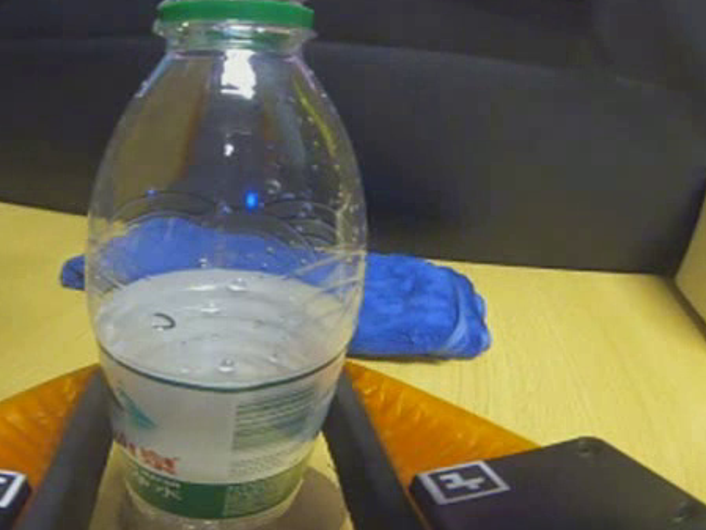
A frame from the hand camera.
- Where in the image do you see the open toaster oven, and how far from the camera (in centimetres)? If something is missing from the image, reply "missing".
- missing
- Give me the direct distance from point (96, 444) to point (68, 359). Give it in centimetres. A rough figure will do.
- It comes to 22 cm.
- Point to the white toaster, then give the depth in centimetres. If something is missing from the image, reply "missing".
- missing
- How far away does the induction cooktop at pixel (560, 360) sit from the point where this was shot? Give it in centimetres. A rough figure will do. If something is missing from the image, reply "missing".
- missing
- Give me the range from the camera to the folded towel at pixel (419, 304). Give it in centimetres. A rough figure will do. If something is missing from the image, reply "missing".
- It's about 37 cm away.
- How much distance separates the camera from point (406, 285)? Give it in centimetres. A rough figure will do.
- Point (406, 285) sits about 41 cm away.
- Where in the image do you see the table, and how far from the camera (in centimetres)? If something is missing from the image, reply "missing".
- (592, 382), 33 cm
